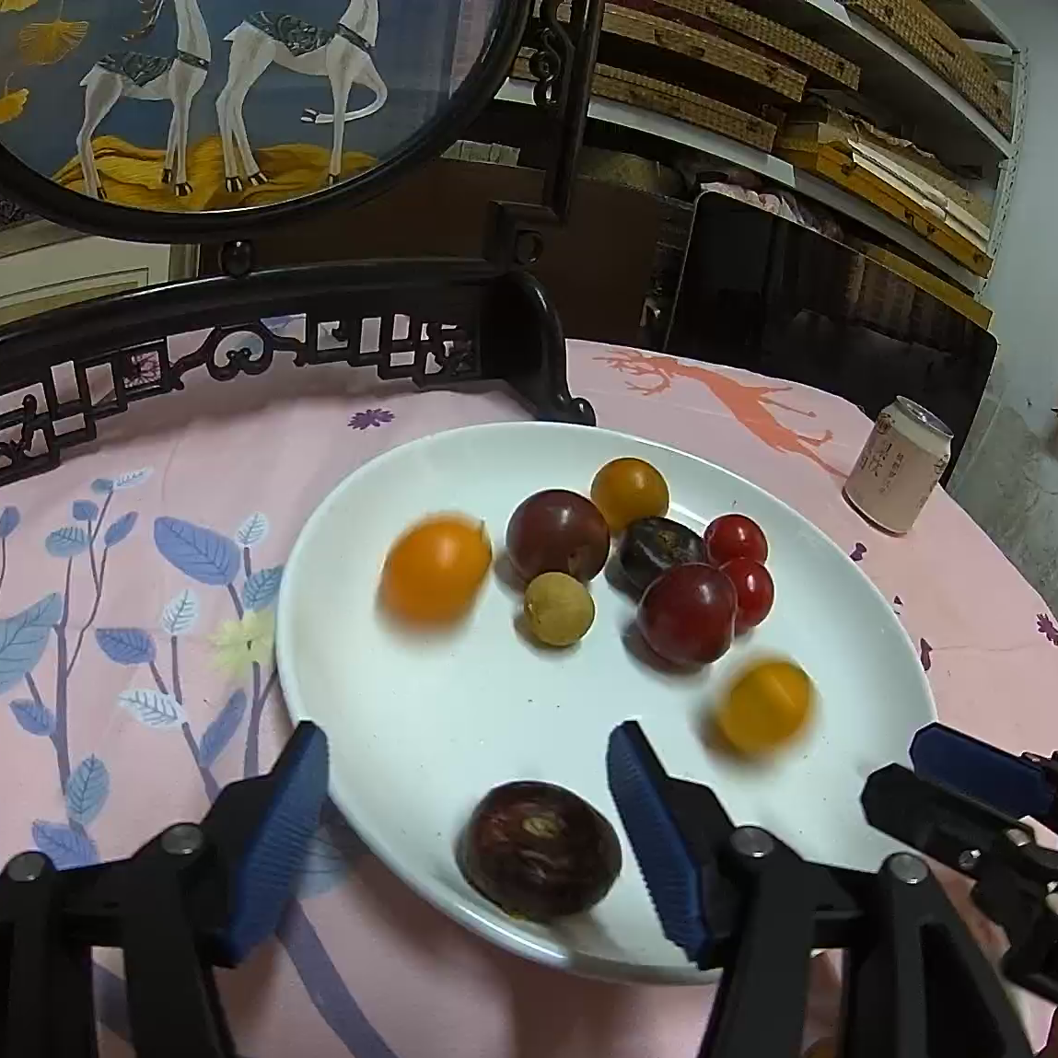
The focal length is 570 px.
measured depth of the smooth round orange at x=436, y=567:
7.3in
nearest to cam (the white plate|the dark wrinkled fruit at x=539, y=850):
the dark wrinkled fruit
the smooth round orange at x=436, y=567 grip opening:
1.3in
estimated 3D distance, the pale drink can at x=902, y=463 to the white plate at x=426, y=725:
14.3in
